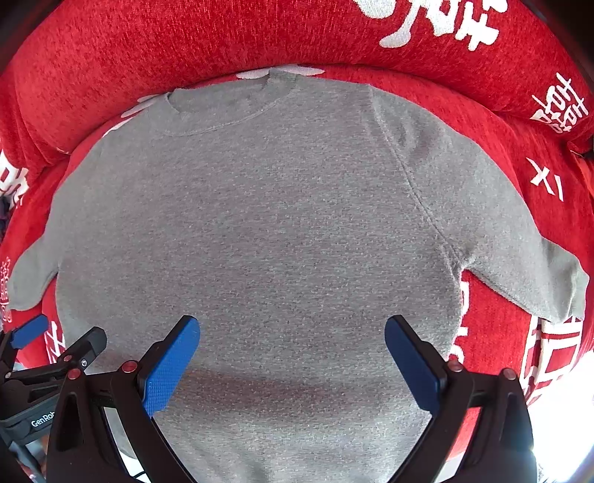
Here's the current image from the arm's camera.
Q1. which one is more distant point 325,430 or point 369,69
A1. point 369,69

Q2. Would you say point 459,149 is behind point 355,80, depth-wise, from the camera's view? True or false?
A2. false

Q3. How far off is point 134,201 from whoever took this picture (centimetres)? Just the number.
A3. 16.3

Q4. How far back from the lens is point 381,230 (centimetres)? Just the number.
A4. 15.7

